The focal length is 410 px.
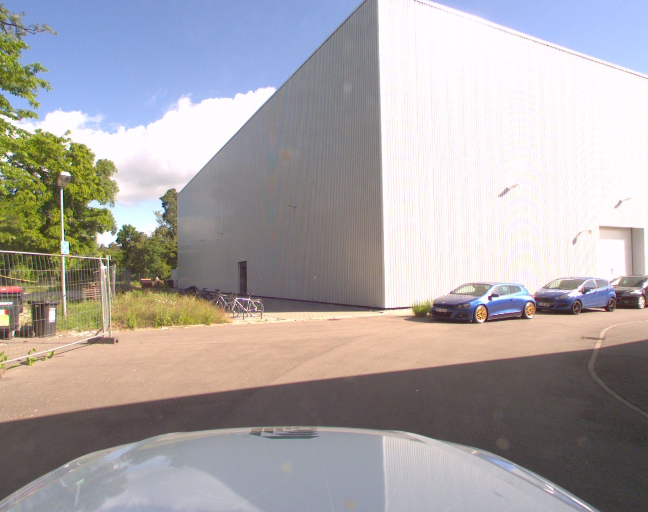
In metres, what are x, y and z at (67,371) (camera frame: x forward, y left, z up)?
(6.29, 4.27, -1.88)

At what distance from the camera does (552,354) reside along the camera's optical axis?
895cm

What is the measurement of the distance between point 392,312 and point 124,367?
1298cm

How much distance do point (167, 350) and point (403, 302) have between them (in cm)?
1279

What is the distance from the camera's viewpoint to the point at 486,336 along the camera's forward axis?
1142 centimetres

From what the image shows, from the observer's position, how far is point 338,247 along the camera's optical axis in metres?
21.8

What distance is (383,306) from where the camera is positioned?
18.5 meters

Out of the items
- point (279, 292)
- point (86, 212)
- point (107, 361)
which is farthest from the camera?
point (86, 212)

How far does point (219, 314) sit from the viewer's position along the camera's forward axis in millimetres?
14320

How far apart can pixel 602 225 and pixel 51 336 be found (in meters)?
30.9

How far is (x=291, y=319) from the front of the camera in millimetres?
15418

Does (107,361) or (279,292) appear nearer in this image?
(107,361)

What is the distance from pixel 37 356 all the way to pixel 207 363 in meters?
3.56

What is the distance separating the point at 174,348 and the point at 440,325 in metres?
8.44

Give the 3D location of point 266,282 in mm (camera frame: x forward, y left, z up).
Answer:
(30232, 4429, -1944)

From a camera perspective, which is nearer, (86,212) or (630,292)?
(630,292)

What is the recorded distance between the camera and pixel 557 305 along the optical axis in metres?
17.3

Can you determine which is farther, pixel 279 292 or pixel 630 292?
pixel 279 292

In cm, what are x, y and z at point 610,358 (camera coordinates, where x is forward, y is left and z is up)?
(858, -547, -197)

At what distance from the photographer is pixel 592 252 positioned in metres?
26.5

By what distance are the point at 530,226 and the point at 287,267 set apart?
14.1 m

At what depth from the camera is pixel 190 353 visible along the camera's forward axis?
7.84m

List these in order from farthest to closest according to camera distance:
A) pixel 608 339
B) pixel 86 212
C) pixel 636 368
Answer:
pixel 86 212 → pixel 608 339 → pixel 636 368
